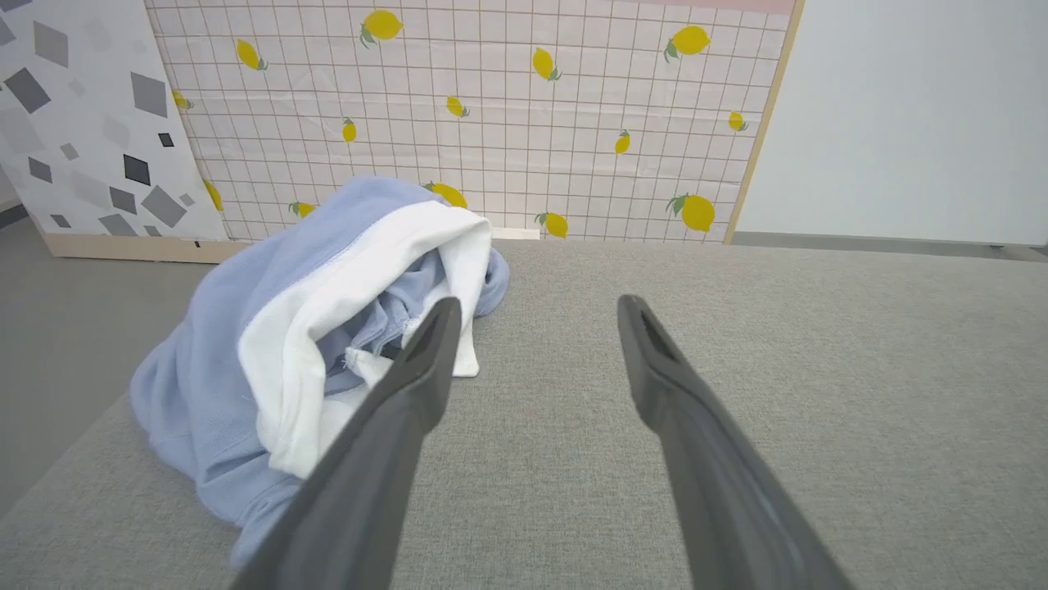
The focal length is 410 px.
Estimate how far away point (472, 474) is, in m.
0.202
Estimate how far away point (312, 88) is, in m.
0.776
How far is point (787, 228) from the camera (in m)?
1.109
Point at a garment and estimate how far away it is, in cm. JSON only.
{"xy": [252, 383], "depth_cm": 18.4}
